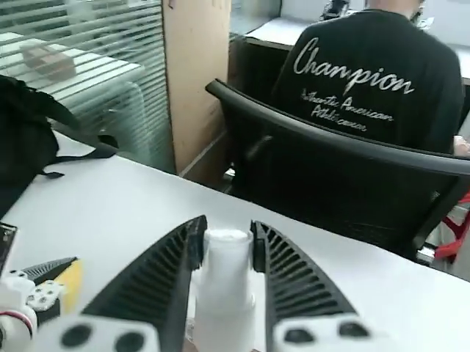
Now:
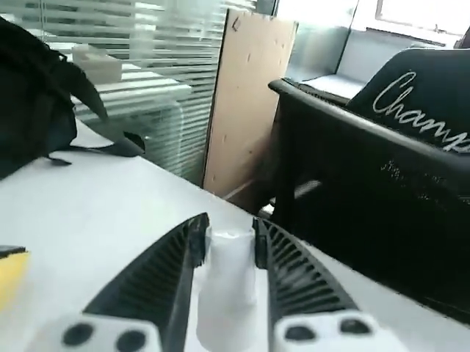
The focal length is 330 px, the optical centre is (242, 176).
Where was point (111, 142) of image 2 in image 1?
[90, 148]
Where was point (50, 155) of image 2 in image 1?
[44, 170]
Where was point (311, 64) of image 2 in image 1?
[254, 11]
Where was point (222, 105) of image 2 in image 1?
[176, 80]
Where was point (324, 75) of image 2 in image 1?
[268, 21]
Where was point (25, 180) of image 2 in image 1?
[33, 197]
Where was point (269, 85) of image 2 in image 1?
[206, 88]
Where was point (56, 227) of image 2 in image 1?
[71, 230]
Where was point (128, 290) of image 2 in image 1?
on the gripper
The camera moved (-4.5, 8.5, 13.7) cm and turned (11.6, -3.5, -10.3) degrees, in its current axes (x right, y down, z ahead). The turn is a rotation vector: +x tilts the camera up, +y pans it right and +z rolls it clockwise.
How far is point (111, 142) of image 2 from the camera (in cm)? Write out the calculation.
Same point in image 1: (90, 148)
Lens distortion: small
Without the rotation = (90, 148) rotated by (-11.6, 3.5, 10.3) degrees = (116, 190)
Disparity in y = 190 - 142 = 48 px
Pixels from centre = 190 - 176 = 14 px
Depth = (focal length · move down - pixels from centre · move ahead) / disparity = (330 · 8.5 - 14 · 13.7) / 48 = (2805 - 191.8) / 48 = 2613.2 / 48 = 54.4 cm
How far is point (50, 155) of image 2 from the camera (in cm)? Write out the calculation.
Same point in image 1: (44, 170)
Lens distortion: small
Without the rotation = (44, 170) rotated by (-11.6, 3.5, 10.3) degrees = (68, 203)
Disparity in y = 203 - 155 = 48 px
Pixels from centre = 203 - 176 = 27 px
Depth = (focal length · move down - pixels from centre · move ahead) / disparity = (330 · 8.5 - 27 · 13.7) / 48 = (2805 - 369.9) / 48 = 2435.1 / 48 = 50.7 cm
